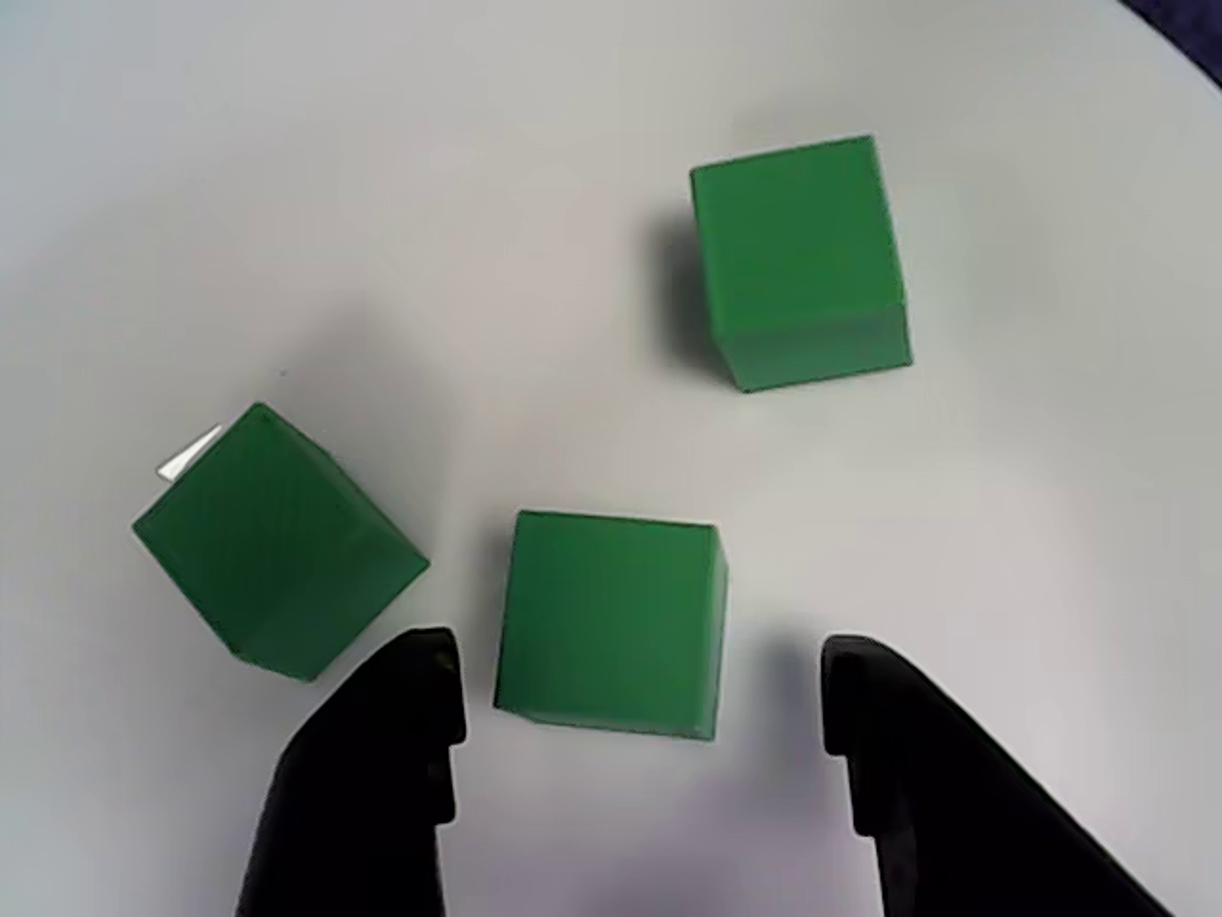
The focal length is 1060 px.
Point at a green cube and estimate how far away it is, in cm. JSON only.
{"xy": [804, 281], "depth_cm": 10.5}
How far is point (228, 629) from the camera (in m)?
0.100
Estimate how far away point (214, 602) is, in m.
0.100
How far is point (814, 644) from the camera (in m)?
0.112
